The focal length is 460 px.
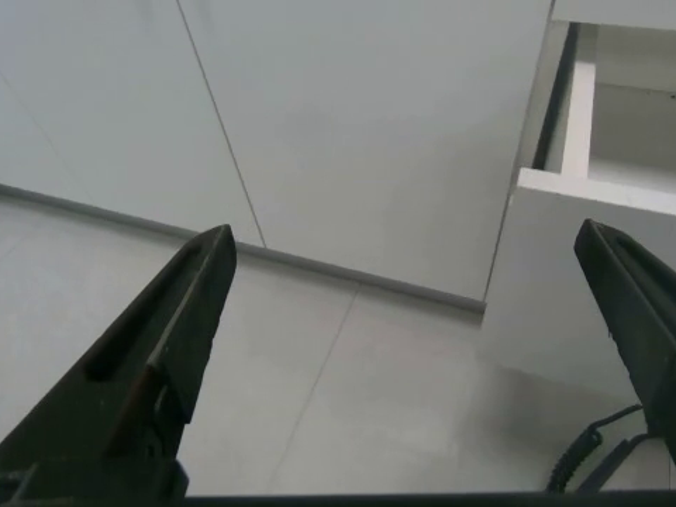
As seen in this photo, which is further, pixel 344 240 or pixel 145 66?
pixel 344 240

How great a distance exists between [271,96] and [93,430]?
55.6 cm

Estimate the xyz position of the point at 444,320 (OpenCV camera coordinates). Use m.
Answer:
(0.191, 0.120, 0.832)

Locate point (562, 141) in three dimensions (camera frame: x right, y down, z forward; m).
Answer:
(0.183, -0.092, 0.367)

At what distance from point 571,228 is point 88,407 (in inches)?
10.75

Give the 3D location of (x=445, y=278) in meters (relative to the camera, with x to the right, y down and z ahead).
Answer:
(0.167, 0.038, 0.718)

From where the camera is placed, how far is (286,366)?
0.82 meters

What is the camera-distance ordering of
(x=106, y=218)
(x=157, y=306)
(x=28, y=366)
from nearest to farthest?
1. (x=157, y=306)
2. (x=28, y=366)
3. (x=106, y=218)

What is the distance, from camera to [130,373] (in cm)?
8.3

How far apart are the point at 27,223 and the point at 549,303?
1.17 meters

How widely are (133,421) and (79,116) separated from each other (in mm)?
809

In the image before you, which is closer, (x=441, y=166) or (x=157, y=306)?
(x=157, y=306)

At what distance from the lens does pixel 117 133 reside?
749mm

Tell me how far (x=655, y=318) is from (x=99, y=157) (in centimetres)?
88.4

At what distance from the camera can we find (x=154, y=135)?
0.72 m

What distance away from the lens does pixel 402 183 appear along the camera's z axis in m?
0.61

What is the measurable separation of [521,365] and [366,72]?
34.1cm

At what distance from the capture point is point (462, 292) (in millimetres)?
726

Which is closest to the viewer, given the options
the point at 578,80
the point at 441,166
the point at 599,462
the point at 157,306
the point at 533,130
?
the point at 157,306

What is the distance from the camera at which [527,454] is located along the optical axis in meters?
0.67

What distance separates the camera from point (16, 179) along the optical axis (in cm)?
99.3

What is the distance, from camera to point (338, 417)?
29.49 inches

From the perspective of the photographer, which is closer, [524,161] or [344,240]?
[524,161]
